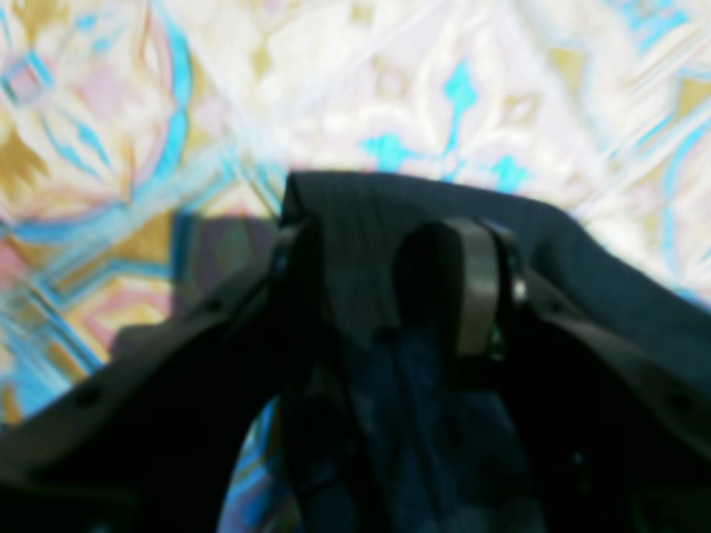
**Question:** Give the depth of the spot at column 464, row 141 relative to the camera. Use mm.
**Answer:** about 128 mm

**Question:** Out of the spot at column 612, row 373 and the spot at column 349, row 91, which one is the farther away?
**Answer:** the spot at column 349, row 91

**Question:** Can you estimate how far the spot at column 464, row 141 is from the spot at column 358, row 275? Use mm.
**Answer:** about 56 mm

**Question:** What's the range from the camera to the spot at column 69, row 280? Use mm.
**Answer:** about 124 mm

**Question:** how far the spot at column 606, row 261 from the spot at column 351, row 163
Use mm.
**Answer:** about 92 mm

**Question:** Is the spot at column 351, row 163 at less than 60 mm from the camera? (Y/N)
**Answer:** N

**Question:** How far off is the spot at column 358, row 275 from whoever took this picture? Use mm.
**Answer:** about 119 mm

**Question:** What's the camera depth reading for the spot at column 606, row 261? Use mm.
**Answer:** about 130 mm

